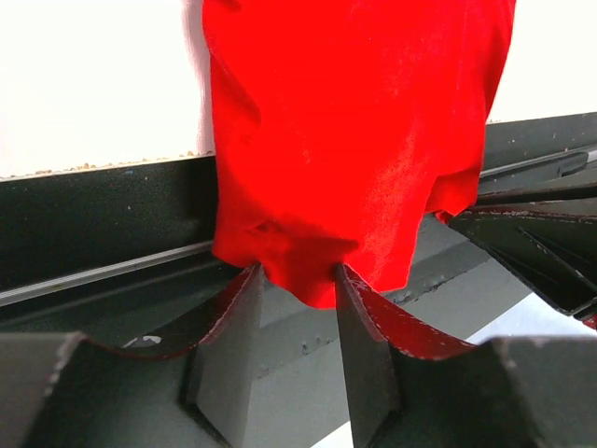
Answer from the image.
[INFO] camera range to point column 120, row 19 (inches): 3.9
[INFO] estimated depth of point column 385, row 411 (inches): 2.5
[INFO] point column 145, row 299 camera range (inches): 5.0
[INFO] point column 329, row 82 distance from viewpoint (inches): 4.9
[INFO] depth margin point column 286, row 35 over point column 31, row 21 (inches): 1.0
